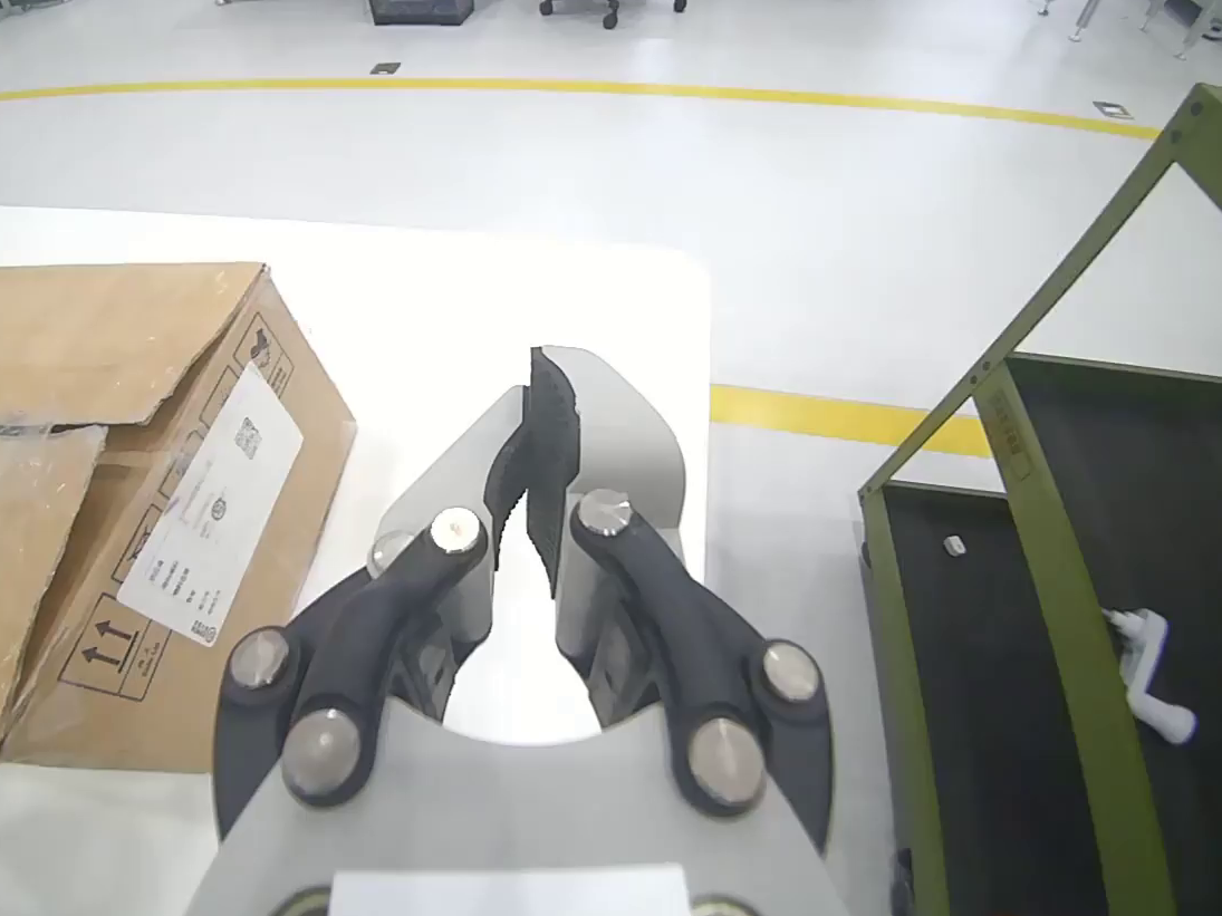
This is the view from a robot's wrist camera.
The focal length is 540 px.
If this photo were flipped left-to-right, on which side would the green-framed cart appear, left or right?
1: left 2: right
1
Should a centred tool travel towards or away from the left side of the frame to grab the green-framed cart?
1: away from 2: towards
1
